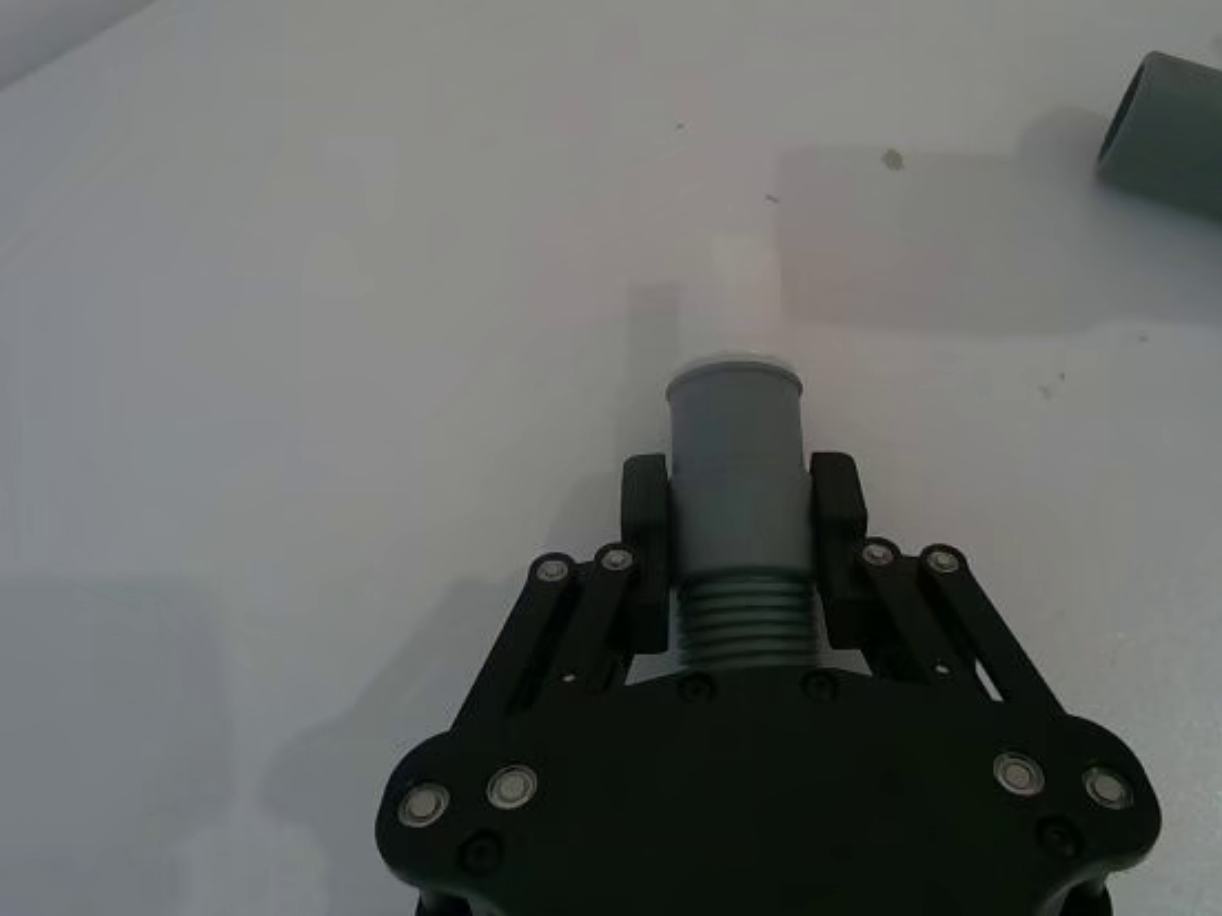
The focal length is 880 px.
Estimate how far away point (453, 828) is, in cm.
9.2
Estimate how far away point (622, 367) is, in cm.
18.5
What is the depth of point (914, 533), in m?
0.166
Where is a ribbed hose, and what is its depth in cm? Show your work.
Position in the image: (741, 622)
Edge pixels: (682, 624), (812, 617)
Size in pixels = √((812 - 682)² + (624 - 617)²) = 130 px
Physical size ≈ 2.2 cm
Depth = focal length · physical size / size in pixels = 880 · 2.2 / 130 = 14.9 cm
